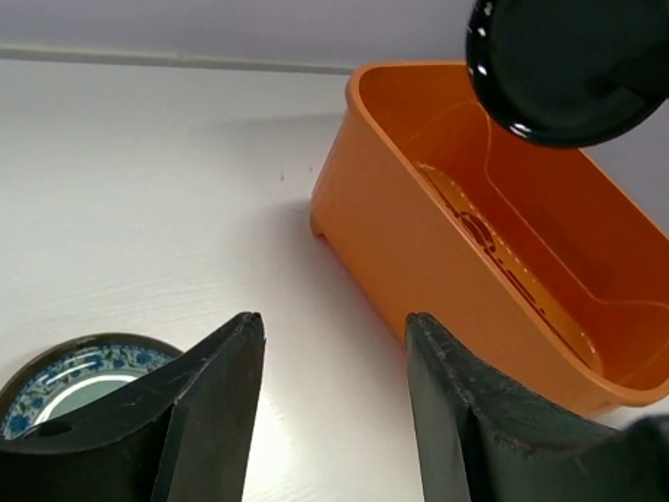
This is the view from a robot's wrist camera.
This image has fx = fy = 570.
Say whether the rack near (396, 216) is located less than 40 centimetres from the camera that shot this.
No.
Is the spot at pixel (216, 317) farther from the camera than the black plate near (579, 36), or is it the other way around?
I think the spot at pixel (216, 317).
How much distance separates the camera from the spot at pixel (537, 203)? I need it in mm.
661 millimetres from the camera.
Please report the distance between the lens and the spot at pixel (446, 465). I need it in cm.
Looks like 8.8 centimetres.
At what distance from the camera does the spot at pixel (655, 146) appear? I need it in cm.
The depth is 79.4 centimetres.
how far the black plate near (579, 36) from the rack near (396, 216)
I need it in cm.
approx 19.6 centimetres
